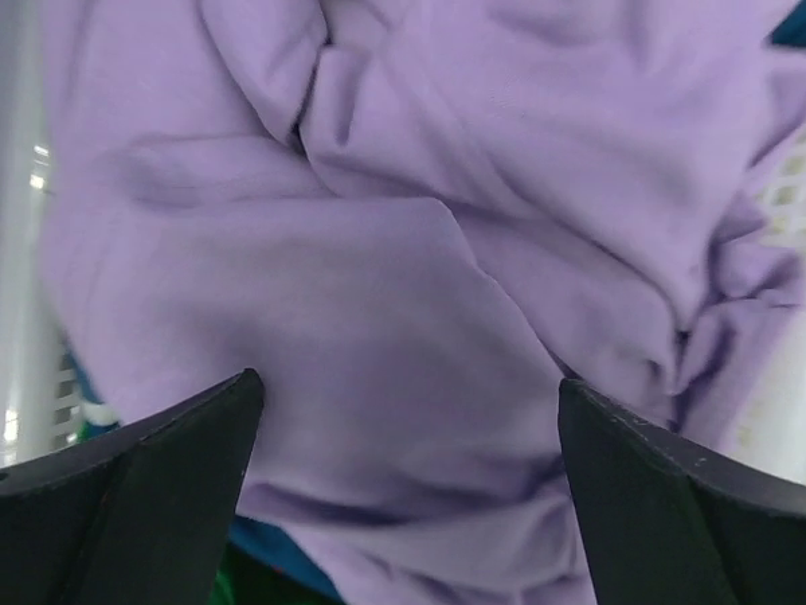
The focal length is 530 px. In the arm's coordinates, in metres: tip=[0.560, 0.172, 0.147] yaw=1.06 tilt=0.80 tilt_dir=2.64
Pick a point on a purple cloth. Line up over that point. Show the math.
Purple cloth: pixel (515, 209)
Spot straight below the gripper: (407, 387)
Offset right in the image: about 0.031 m
Offset up in the image: about 0.052 m
Image right, in the arm's axes = (cos(yaw), sin(yaw)) = (cos(1.06), sin(1.06)) = (0.489, 0.872)
Image up, in the arm's axes = (-sin(yaw), cos(yaw)) = (-0.872, 0.489)
Move = offset right * image right + offset up * image up = 0.031 * (0.489, 0.872) + 0.052 * (-0.872, 0.489) = (-0.030, 0.052) m
New position = tip + move = (0.560, 0.172) + (-0.030, 0.052) = (0.530, 0.224) m
Distance to move = sqrt((-0.030)^2 + 0.052^2) = 0.060 m
Lined up already (within 0.02 m)? 0.060 >= 0.02, so no
